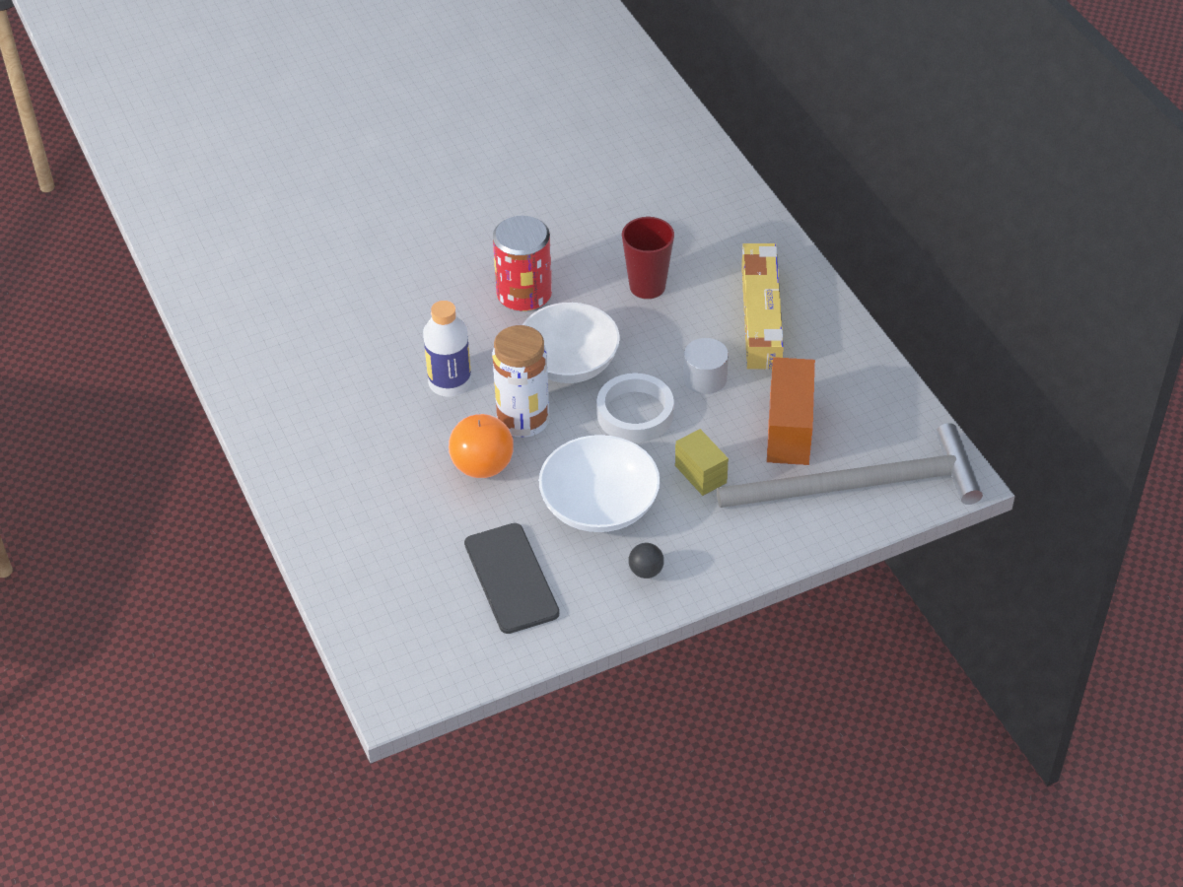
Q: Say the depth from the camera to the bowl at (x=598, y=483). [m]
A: 2.51
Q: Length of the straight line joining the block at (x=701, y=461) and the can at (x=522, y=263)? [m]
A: 0.37
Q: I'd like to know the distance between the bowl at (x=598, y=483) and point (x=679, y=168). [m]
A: 0.60
